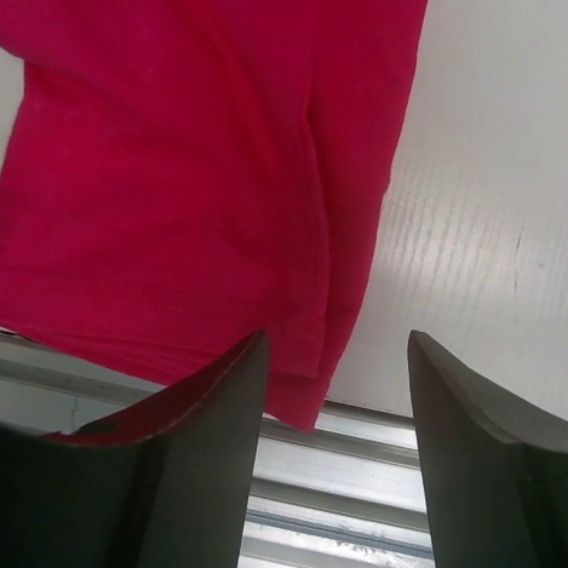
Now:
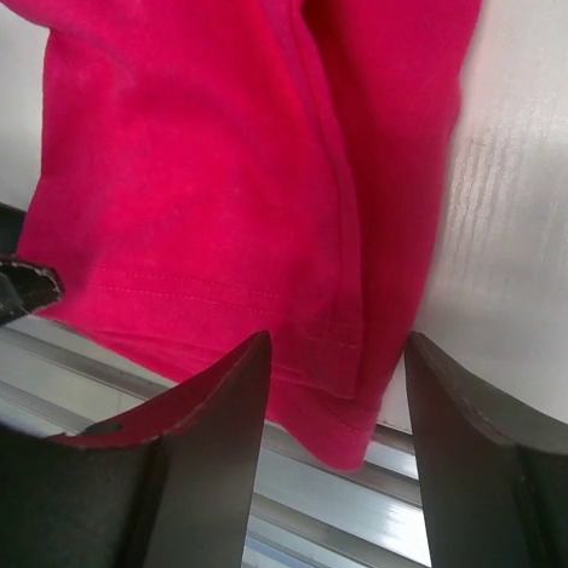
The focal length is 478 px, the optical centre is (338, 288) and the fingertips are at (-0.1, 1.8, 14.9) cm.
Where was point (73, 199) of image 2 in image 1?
[43, 217]
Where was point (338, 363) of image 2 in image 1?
[306, 356]
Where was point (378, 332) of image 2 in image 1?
[332, 332]
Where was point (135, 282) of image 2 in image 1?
[117, 293]
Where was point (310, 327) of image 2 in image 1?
[282, 329]
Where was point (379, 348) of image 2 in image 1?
[333, 344]
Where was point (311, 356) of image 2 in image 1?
[277, 350]
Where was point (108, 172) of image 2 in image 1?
[86, 197]
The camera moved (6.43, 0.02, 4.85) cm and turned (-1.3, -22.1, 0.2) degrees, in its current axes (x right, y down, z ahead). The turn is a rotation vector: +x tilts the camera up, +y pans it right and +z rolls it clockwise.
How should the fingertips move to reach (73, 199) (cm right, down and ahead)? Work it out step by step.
Match in image 1: (43, 217)
Lens distortion: small
Corrected for the turn = (43, 217) rotated by (1.3, 22.1, -0.2) degrees = (257, 217)
Shift in x = 257 - 73 = 184 px
Pixels from centre = 257 - 338 = -81 px
Depth = (focal length * move right - pixels from centre * move ahead) / shift = (478 * 6.43 - (-81) * 4.85) / 184 = (3073.54 - (-392.85)) / 184 = 3466.39 / 184 = 18.8 cm
Right of the camera = (x - centre x) * depth / focal length = (73 - 338) * 18.8 / 478 = -10.4 cm
Down from the camera = (y - centre y) * depth / focal length = (199 - 288) * 18.8 / 478 = -3.5 cm
Offset = (right, down, depth) - fingertips = (-10.4, -3.5, 18.8) - (-0.1, 1.8, 14.9) = (-10.3, -5.3, 3.9) cm
Between the fingers? no
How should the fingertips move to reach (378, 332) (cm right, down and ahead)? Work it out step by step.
Match in image 1: (332, 332)
Lens distortion: small
Corrected for the turn = (332, 332) rotated by (1.3, 22.1, -0.2) degrees = (525, 323)
Shift in x = 525 - 378 = 147 px
Pixels from centre = 525 - 338 = 187 px
Depth = (focal length * move right - pixels from centre * move ahead) / shift = (478 * 6.43 - 187 * 4.85) / 147 = (3073.54 - 906.95) / 147 = 2166.59 / 147 = 14.7 cm
Right of the camera = (x - centre x) * depth / focal length = (378 - 338) * 14.7 / 478 = 1.2 cm
Down from the camera = (y - centre y) * depth / focal length = (332 - 288) * 14.7 / 478 = 1.4 cm
Offset = (right, down, depth) - fingertips = (1.2, 1.4, 14.7) - (-0.1, 1.8, 14.9) = (1.3, -0.4, -0.2) cm
Between the fingers? yes
